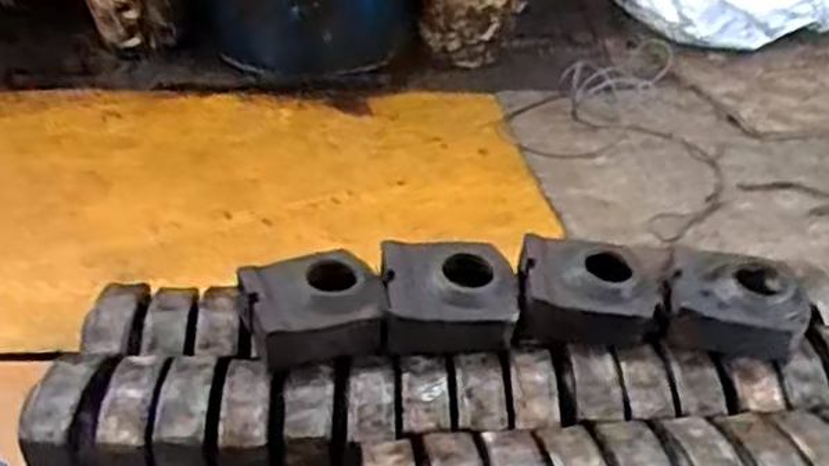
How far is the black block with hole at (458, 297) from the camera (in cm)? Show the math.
Edges: (385, 291), (518, 291)
Actual size ≈ 19.2 cm
Apparent size = 518 - 385 = 133 px
Focal length ≈ 890 px
Distance = focal length * actual size / apparent size = 890 * 19.2 / 133 = 128.5 cm
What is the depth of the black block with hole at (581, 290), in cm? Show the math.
Edges: (522, 296), (661, 296)
Actual size ≈ 20.2 cm
Apparent size = 661 - 522 = 139 px
Distance = focal length * actual size / apparent size = 890 * 20.2 / 139 = 129.3 cm
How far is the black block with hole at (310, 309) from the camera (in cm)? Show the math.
Edges: (243, 313), (383, 290)
Actual size ≈ 19.9 cm
Apparent size = sqrt((383 - 243)^2 + (313 - 290)^2) = 142 px
Distance = focal length * actual size / apparent size = 890 * 19.9 / 142 = 124.7 cm
